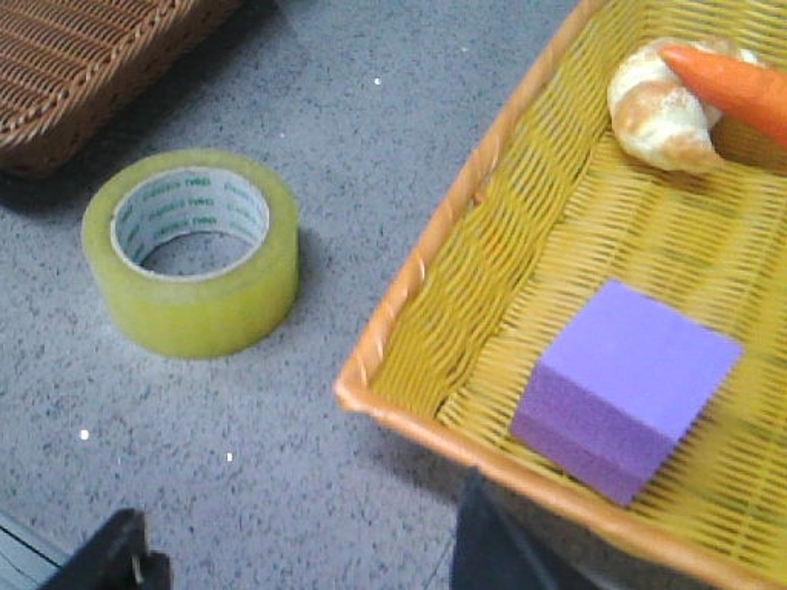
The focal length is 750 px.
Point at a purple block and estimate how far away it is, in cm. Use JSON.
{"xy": [626, 386], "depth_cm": 29.6}
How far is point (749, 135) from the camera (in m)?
0.457
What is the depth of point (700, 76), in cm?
40.7
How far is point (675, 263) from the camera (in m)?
0.416
